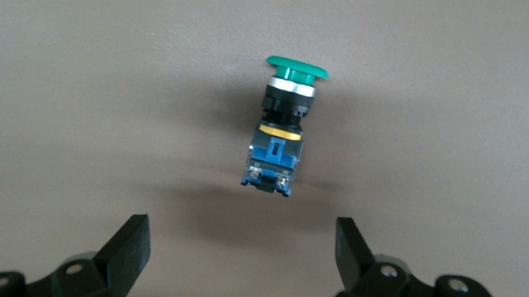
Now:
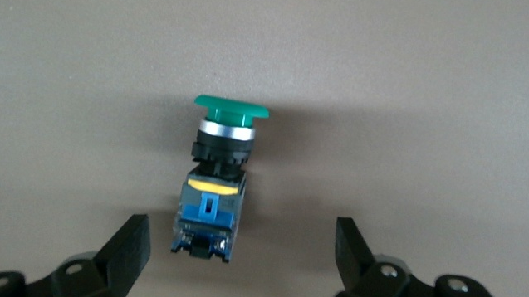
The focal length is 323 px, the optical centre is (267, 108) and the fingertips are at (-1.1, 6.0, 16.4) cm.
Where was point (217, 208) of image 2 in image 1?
[282, 151]
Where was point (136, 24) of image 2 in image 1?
out of view
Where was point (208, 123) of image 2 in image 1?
[277, 79]
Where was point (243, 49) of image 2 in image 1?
[306, 19]
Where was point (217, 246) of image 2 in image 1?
[278, 183]
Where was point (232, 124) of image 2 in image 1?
[299, 82]
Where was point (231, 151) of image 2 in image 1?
[296, 104]
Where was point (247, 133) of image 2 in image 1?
[309, 90]
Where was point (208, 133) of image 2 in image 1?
[277, 88]
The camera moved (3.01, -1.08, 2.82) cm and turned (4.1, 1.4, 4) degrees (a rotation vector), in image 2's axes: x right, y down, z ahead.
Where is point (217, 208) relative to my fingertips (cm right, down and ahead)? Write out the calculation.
In image 1: (282, 151)
Lens distortion: small
Corrected for the turn = (282, 151) rotated by (-4.1, -1.4, -4) degrees = (278, 174)
Parallax in x = 278 - 217 = 61 px
Pixels from centre = 278 - 267 = 11 px
Depth = (focal length × move right - pixels from centre × move ahead) / parallax = (323 × 3.01 - 11 × 2.82) / 61 = (972.23 - 31.02) / 61 = 941.21 / 61 = 15.4 cm
Right of the camera = (x - centre x) × depth / focal length = (217 - 267) × 15.4 / 323 = -2.4 cm
Down from the camera = (y - centre y) × depth / focal length = (208 - 108) × 15.4 / 323 = 4.8 cm
From the fingertips = (right, down, depth) - fingertips = (-2.4, 4.8, 15.4) - (-1.1, 6.0, 16.4) = (-1.3, -1.2, -1.0) cm
Between the fingers? maybe
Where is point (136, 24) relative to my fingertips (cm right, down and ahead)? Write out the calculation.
In image 1: out of view, so can't triangulate
Estimated depth ≈ 18.5 cm
Right of the camera = (x - centre x) × depth / focal length = (136 - 267) × 18.5 / 323 = -7.5 cm
Down from the camera = (y - centre y) × depth / focal length = (24 - 108) × 18.5 / 323 = -4.8 cm
From the fingertips = (right, down, depth) - fingertips = (-7.5, -4.8, 18.5) - (-1.1, 6.0, 16.4) = (-6.4, -10.8, 2.1) cm
Between the fingers? no
